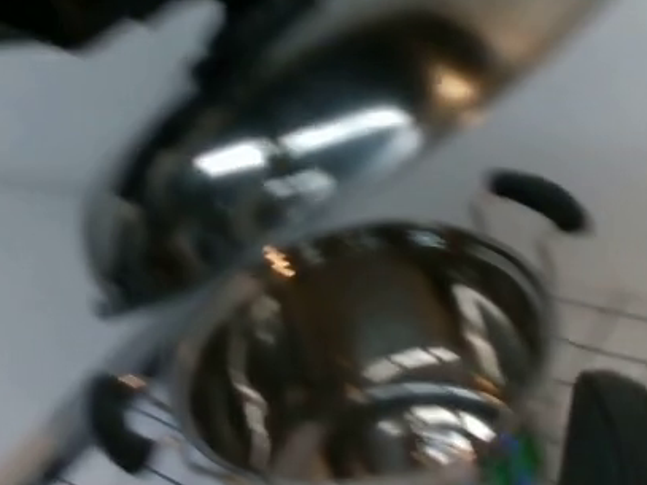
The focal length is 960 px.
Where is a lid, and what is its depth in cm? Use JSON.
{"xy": [425, 37], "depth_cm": 26.5}
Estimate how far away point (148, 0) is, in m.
0.301
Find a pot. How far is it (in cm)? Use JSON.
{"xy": [353, 382], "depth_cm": 66.8}
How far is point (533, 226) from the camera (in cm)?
73.8
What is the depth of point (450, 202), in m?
0.784
